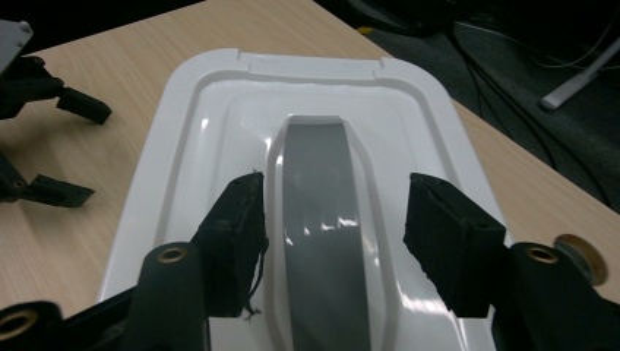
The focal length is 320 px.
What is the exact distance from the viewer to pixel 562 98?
1.376m

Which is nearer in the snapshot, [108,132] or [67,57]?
[108,132]

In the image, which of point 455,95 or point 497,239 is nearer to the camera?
point 497,239

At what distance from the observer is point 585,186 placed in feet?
3.806

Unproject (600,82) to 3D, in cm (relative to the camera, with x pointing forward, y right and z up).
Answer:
(153.1, 140.9, 44.9)

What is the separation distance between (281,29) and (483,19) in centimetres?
176.4

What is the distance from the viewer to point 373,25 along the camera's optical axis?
159.4cm

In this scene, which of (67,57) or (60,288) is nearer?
(60,288)

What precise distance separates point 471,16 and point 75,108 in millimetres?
1983

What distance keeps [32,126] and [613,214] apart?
59.3 centimetres

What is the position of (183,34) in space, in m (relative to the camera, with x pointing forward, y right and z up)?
(0.411, -0.163, 0.183)

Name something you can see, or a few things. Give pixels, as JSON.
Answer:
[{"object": "white lid", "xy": [220, 103]}]

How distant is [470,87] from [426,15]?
0.441m

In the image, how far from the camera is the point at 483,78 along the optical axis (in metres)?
1.452

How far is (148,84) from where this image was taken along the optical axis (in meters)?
0.356

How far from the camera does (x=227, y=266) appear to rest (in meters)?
0.070

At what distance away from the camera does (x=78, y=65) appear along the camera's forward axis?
0.361 m

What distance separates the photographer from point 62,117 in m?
0.319
